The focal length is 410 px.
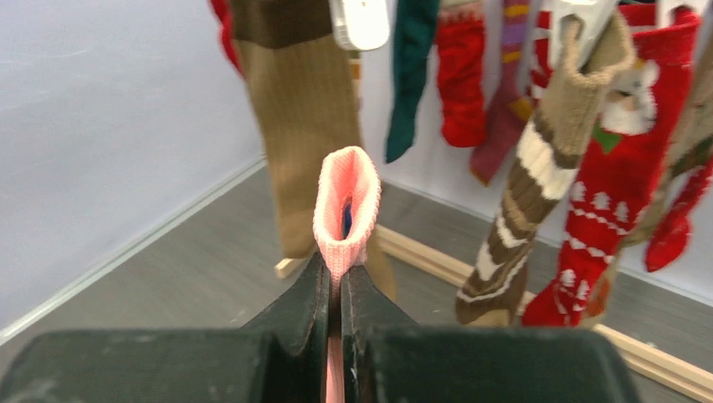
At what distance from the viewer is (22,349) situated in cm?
53.4

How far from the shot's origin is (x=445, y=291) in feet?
1.91

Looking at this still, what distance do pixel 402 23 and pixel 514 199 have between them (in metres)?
0.37

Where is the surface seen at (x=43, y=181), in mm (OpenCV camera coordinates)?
(-477, -30, 599)

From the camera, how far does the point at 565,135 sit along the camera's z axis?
0.557ft

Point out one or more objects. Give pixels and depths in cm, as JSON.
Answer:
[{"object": "pink sock", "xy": [345, 204], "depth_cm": 14.7}, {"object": "hanging brown sock", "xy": [301, 106], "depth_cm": 25.3}]

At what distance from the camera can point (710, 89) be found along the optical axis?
0.893 feet

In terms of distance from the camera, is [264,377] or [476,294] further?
[476,294]

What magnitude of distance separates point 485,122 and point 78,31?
600 millimetres

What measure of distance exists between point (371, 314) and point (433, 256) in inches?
20.69

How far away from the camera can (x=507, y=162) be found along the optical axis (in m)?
0.62

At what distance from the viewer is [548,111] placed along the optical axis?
180 mm

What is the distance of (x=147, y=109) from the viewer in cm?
69.3

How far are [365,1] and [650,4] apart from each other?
162mm

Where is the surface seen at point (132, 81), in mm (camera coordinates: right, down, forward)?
(-368, -198, 656)

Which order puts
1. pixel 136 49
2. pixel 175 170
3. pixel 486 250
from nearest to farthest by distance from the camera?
pixel 486 250 < pixel 136 49 < pixel 175 170

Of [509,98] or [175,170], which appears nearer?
[509,98]

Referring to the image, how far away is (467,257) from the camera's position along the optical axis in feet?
2.07
